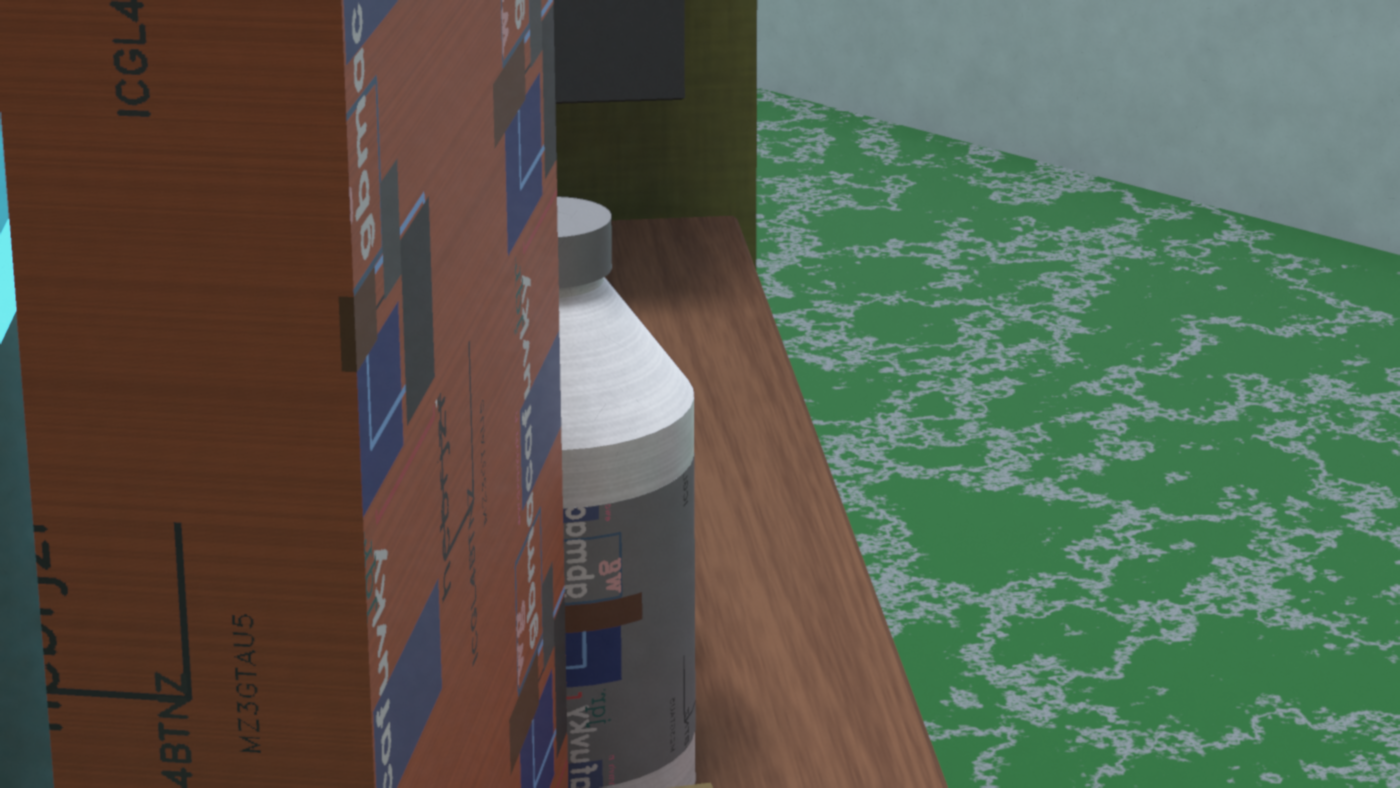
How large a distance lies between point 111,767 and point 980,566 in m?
2.348

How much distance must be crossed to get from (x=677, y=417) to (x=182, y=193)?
10.88 inches

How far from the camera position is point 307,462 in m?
0.618

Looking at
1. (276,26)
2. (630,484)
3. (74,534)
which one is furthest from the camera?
(630,484)

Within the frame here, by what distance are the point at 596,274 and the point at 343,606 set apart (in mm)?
241

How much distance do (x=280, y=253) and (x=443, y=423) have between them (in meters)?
0.090

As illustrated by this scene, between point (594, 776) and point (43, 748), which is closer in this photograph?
point (43, 748)

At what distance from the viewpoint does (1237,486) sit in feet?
10.242

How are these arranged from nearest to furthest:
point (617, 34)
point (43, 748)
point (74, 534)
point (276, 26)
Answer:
1. point (276, 26)
2. point (74, 534)
3. point (43, 748)
4. point (617, 34)

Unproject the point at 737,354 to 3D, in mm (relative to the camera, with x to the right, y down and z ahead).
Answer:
(13, -13, 1197)

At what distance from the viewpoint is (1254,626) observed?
2.859 m

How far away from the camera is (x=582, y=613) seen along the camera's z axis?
86.2 centimetres

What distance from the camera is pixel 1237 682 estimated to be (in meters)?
2.766

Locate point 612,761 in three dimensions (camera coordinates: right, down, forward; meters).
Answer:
(-0.022, 0.091, 0.880)

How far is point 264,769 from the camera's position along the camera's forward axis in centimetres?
64.2

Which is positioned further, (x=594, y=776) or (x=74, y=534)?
(x=594, y=776)

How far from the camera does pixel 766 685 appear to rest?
966 mm

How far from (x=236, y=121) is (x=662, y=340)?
61.7 centimetres

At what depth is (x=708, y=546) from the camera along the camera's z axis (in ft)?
3.450

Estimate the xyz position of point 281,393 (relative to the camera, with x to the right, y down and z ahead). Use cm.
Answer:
(-7.2, 0.0, 61.4)

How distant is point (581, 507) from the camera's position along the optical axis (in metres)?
0.852

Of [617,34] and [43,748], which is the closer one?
[43,748]

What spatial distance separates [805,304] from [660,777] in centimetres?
266.7
